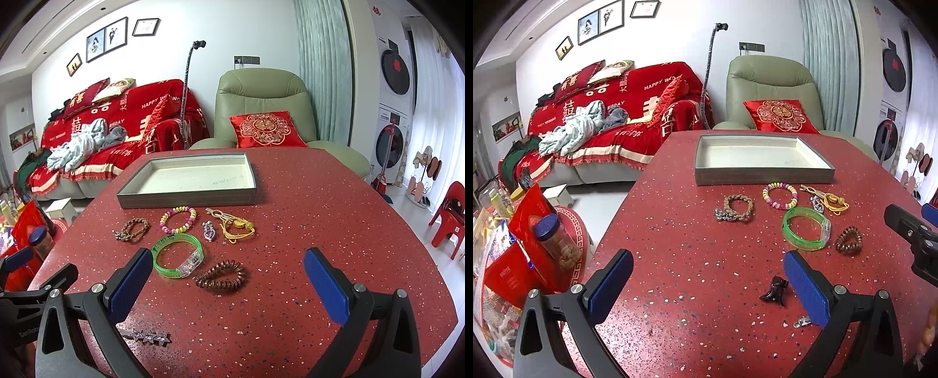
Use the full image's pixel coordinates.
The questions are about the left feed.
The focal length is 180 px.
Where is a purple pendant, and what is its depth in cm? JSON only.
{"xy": [209, 233], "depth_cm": 27.0}
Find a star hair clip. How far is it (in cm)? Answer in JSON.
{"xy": [148, 336], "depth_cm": 13.6}
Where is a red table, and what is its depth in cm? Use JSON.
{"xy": [334, 209], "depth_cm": 31.4}
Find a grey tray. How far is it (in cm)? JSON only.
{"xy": [189, 201], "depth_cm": 33.4}
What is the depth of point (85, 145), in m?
1.04
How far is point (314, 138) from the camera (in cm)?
120.6
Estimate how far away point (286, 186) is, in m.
0.40
